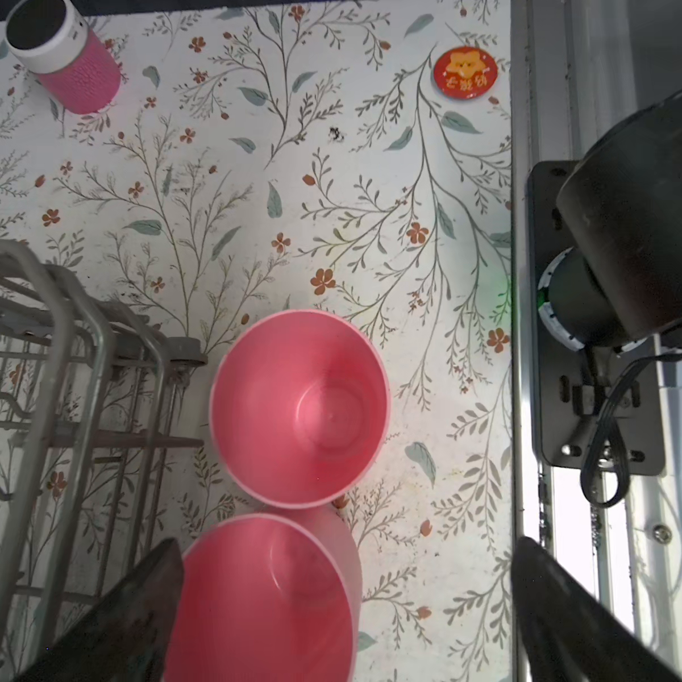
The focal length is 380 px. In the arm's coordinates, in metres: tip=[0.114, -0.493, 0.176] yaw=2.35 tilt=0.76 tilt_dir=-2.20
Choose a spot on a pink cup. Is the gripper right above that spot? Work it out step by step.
Pink cup: pixel (301, 391)
Spot straight below the gripper: (379, 499)
Gap right in the picture ≈ -0.049 m
Gap up in the picture ≈ 0.064 m
Picture right, in the arm's axes = (cos(yaw), sin(yaw)) = (cos(2.35), sin(2.35)) = (-0.703, 0.711)
Picture up, in the arm's axes = (-sin(yaw), cos(yaw)) = (-0.711, -0.703)
Move = gap right × picture right + gap up × picture up = -0.049 × (-0.703, 0.711) + 0.064 × (-0.711, -0.703) = (-0.011, -0.080) m
Target = tip + move = (0.114, -0.493) + (-0.011, -0.080) = (0.103, -0.573) m
Distance to move = √((-0.011)² + (-0.080)²) = 0.081 m
Lined up (within 0.02 m)? 0.081 ≥ 0.02, so no
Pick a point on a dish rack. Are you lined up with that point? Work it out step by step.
Dish rack: pixel (13, 367)
Spot straight below the gripper: (379, 499)
Gap right in the picture ≈ -0.286 m
Gap up in the picture ≈ 0.090 m
Picture right, in the arm's axes = (cos(yaw), sin(yaw)) = (cos(2.35), sin(2.35)) = (-0.703, 0.711)
Picture up, in the arm's axes = (-sin(yaw), cos(yaw)) = (-0.711, -0.703)
Move = gap right × picture right + gap up × picture up = -0.286 × (-0.703, 0.711) + 0.090 × (-0.711, -0.703) = (0.137, -0.267) m
Target = tip + move = (0.114, -0.493) + (0.137, -0.267) = (0.251, -0.760) m
Distance to move = √(0.137² + (-0.267)²) = 0.300 m
Lined up (within 0.02 m)? 0.300 ≥ 0.02, so no
